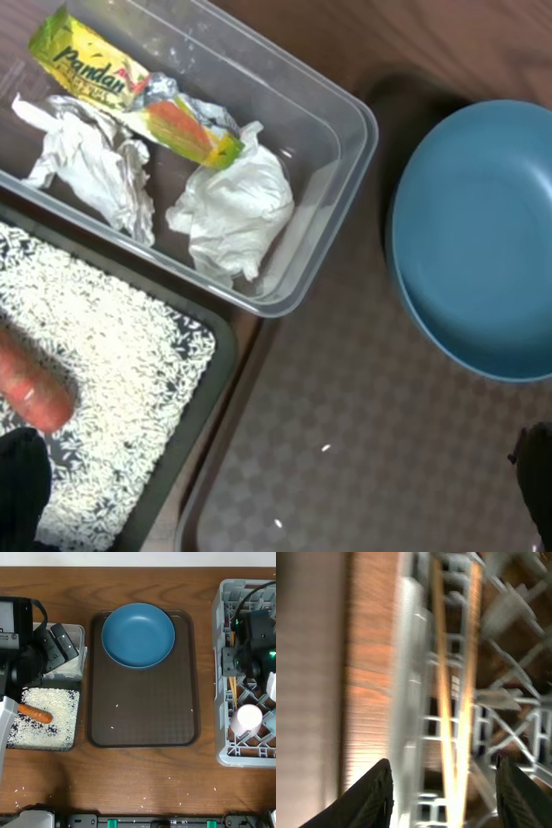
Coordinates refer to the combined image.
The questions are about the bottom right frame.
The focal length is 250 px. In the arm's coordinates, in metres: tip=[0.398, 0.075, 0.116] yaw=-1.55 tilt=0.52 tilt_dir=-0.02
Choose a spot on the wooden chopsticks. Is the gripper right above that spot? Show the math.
Wooden chopsticks: at (464, 711)
Spot straight below the gripper: (436, 742)
Offset right in the image ~ 0.023 m
Offset up in the image ~ 0.027 m
Image right, in the arm's axes = (cos(yaw), sin(yaw)) = (cos(-1.55), sin(-1.55)) = (0.021, -1.000)
Image up, in the arm's axes = (-sin(yaw), cos(yaw)) = (1.000, 0.021)
Move = offset right * image right + offset up * image up = 0.023 * (0.021, -1.000) + 0.027 * (1.000, 0.021) = (0.027, -0.022) m
New position = tip + move = (0.398, 0.075) + (0.027, -0.022) = (0.425, 0.053) m
Distance to move = sqrt(0.027**2 + (-0.022)**2) = 0.035 m
Lined up (within 0.02 m)? 0.035 >= 0.02, so no
